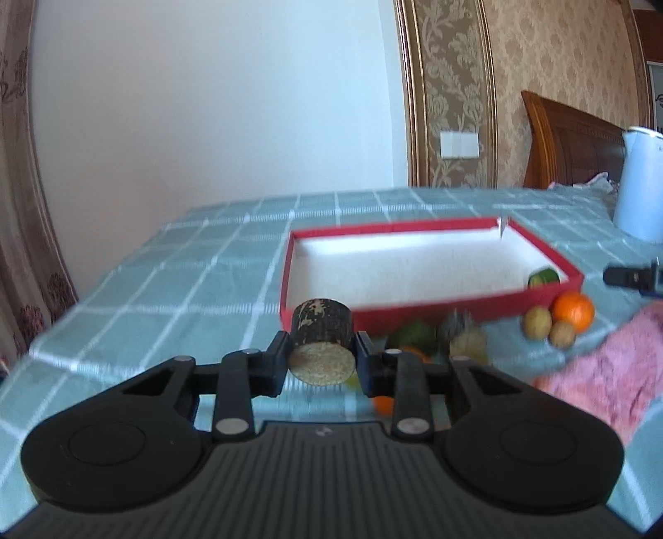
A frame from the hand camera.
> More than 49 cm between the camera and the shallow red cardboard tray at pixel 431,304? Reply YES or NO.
NO.
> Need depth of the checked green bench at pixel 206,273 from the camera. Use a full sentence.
From the lens, the checked green bench at pixel 206,273 is about 38.7 cm away.
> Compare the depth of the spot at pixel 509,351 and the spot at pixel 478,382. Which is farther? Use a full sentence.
Of the two, the spot at pixel 509,351 and the spot at pixel 478,382, the farther is the spot at pixel 509,351.
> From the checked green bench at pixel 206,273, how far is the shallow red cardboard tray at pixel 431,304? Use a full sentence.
Taking depth into account, the checked green bench at pixel 206,273 and the shallow red cardboard tray at pixel 431,304 are 28.5 cm apart.
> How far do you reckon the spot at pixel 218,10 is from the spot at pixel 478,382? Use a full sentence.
The spot at pixel 218,10 and the spot at pixel 478,382 are 105.2 cm apart.
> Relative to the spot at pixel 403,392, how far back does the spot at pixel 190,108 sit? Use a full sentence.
How much farther the spot at pixel 190,108 is than the spot at pixel 403,392 from the camera: 69.0 cm.
